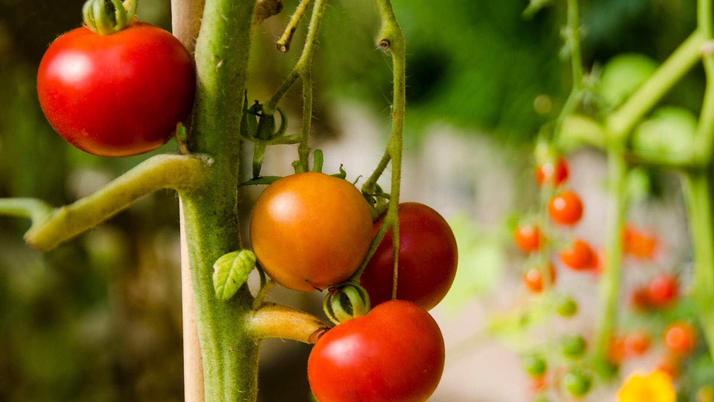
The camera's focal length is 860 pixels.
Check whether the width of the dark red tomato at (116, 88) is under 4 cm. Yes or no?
No.
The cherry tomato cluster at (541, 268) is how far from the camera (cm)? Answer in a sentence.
That's 67 cm.
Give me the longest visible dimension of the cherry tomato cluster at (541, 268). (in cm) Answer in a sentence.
That's around 18 cm.
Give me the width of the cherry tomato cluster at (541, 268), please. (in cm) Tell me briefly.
Maybe 6 cm.
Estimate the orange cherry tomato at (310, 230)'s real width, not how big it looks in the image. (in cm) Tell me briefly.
Approximately 5 cm.
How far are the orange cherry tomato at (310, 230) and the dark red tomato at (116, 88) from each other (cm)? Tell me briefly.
Looks like 9 cm.
